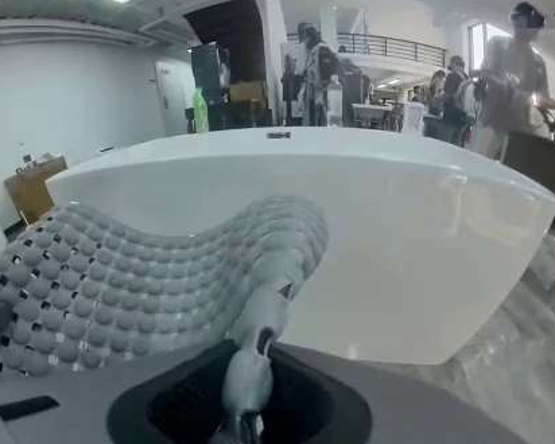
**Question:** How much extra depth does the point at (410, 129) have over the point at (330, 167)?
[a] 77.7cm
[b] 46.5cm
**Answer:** b

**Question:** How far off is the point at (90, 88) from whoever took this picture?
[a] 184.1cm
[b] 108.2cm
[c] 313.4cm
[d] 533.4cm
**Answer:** a

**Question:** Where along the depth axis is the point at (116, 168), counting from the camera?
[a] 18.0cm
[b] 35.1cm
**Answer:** b

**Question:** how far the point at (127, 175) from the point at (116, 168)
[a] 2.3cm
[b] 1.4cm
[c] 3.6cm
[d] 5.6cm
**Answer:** c

